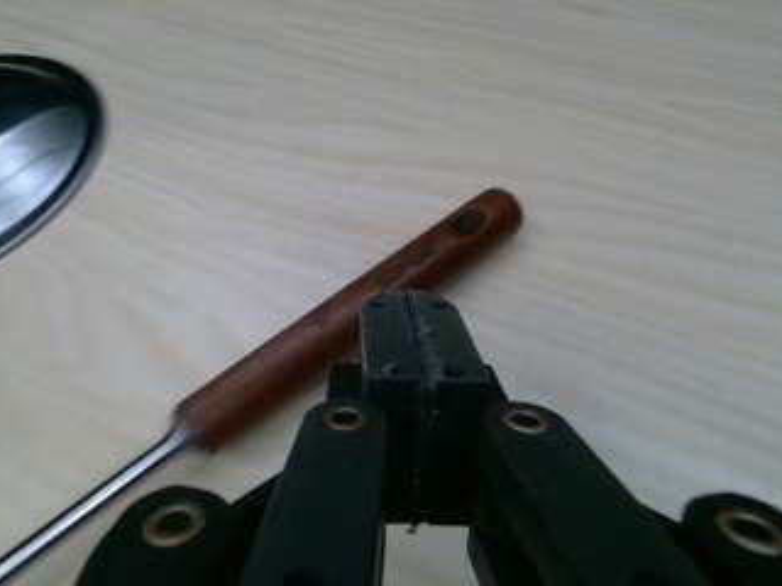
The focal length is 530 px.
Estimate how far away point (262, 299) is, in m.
0.18
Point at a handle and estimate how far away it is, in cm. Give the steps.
Position in the image: (284, 365)
Endpoints: (189, 431), (516, 203)
Span in pixels = sqrt((516 - 189)^2 + (431 - 203)^2) = 399 px
True span: about 12.2 cm
Depth = focal length * true span / span in pixels = 530 * 12.2 / 399 = 16.2 cm
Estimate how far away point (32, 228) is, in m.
0.21
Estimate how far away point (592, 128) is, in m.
0.21
